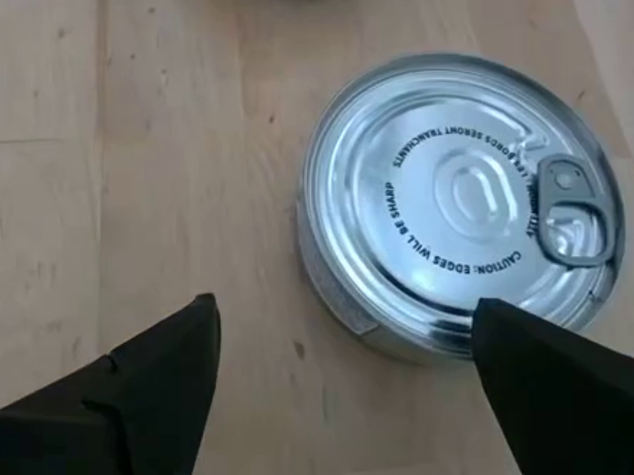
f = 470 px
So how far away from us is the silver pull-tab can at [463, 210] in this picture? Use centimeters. 11.4 cm.
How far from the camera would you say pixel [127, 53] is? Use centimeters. 16.0 cm.
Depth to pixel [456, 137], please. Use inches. 4.8 in.
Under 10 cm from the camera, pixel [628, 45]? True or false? False.
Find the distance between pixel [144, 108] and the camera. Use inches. 6.1 in.
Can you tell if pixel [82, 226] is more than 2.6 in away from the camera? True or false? True.
